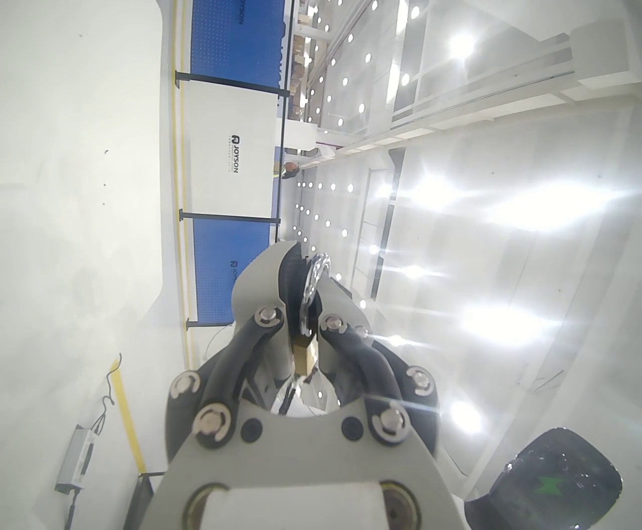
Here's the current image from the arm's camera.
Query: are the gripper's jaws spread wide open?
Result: no, they're nearly closed together.
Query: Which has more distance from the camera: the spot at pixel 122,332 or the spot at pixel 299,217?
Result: It would be the spot at pixel 299,217.
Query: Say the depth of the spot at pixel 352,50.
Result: Its depth is about 5.33m.
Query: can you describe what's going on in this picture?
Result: a grey and black two-jaw gripper is in the foreground with a shiny metallic object between its tips. the view looks turned sideways, with a big bright indoor space and ceiling lights on the right and a pale surface on the left. blue and white panels run along the upper left, and a white box with a cable sits at the lower left.
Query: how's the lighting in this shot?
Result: very bright, with glaring ceiling lights
